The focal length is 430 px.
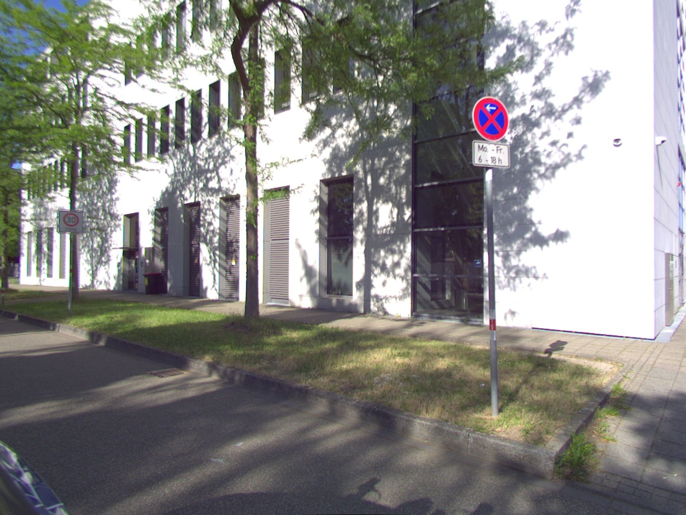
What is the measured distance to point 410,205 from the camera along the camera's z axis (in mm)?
11755

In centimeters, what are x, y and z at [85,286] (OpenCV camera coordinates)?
(-1669, 184, 2851)

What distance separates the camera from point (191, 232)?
2021cm

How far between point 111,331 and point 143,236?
1483 centimetres

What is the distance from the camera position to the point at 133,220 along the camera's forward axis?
82.9 feet

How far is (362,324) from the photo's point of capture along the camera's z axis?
10499 millimetres

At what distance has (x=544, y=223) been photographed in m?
9.35

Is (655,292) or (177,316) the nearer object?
(655,292)

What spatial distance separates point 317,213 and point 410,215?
3679mm

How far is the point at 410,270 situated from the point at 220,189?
32.8 feet

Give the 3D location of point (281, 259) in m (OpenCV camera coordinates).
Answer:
(-2.26, 0.05, 15.75)

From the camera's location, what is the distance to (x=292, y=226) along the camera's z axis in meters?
15.0

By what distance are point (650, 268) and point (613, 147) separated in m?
2.45

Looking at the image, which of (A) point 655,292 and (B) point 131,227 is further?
(B) point 131,227

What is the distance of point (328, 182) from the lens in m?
14.4

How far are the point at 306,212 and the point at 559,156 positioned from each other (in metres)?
8.08

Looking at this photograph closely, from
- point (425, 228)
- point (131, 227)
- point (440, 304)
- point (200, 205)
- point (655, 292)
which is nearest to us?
point (655, 292)

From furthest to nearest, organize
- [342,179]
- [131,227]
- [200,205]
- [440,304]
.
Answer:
[131,227] > [200,205] > [440,304] > [342,179]

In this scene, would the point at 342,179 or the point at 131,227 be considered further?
the point at 131,227

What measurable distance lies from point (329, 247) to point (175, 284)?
982 cm

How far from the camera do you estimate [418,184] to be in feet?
38.5

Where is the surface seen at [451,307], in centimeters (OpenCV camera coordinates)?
(372, 167, 1451)

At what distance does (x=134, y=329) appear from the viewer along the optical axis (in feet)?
30.6
